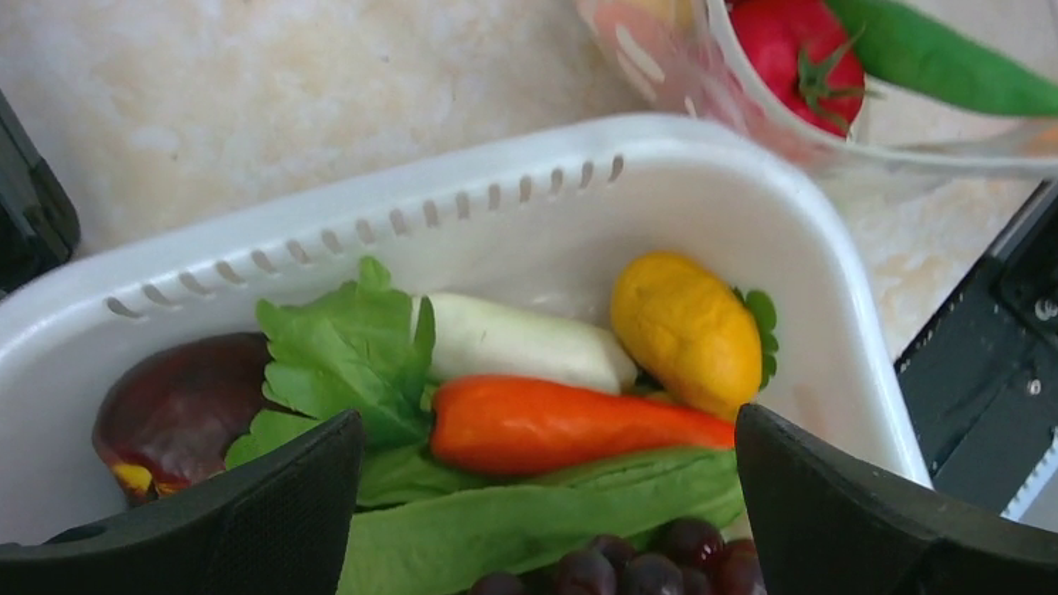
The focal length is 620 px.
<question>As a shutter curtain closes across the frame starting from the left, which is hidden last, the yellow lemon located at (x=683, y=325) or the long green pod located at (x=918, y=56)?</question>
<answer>The long green pod</answer>
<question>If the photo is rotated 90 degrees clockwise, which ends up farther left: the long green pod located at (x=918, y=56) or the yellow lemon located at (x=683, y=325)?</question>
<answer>The yellow lemon</answer>
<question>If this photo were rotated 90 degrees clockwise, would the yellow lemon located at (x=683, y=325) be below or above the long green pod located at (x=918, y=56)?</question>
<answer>Above</answer>
